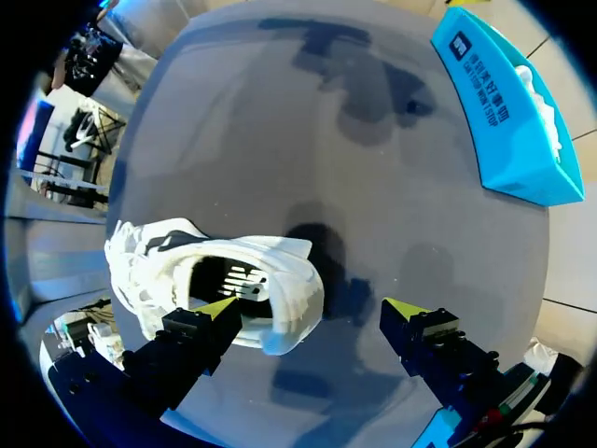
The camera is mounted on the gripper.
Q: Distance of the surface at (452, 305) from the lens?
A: 19.9 cm.
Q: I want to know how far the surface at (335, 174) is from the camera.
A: 20.9 cm.
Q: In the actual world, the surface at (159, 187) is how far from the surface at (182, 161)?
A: 5.3 cm.
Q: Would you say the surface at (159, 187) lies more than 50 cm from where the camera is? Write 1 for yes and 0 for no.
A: 0
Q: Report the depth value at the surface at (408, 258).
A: 20.4 cm.
